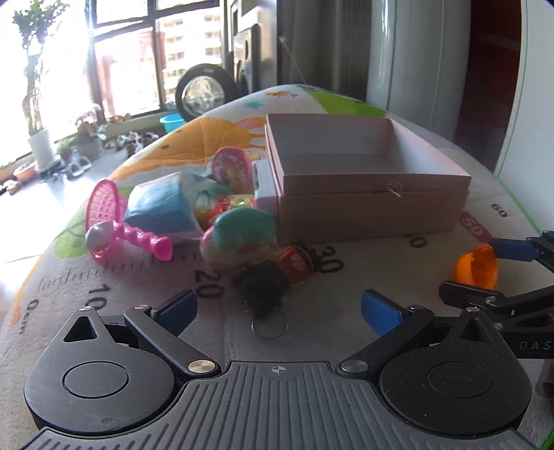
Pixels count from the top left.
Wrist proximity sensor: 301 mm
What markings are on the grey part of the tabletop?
small scattered pinkish spots

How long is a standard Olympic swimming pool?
50 metres

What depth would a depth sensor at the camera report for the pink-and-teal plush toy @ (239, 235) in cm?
15.6 centimetres

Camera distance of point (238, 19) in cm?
139.8 centimetres

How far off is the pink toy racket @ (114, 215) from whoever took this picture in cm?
19.2 centimetres

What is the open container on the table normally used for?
holding or storing things

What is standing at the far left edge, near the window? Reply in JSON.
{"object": "potted plant"}

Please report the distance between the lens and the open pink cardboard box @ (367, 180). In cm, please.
19.7 centimetres

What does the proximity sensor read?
The wrist proximity sensor reads 301 mm.

